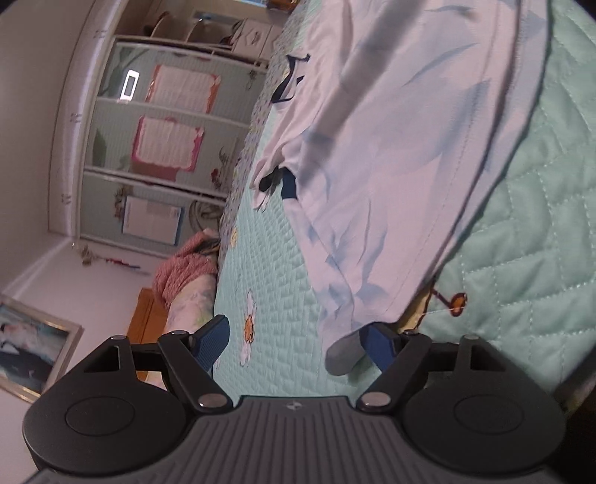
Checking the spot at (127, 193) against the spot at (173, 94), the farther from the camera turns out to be the spot at (127, 193).
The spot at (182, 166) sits 7.6 feet from the camera.
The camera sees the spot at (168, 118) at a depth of 6.8 feet.
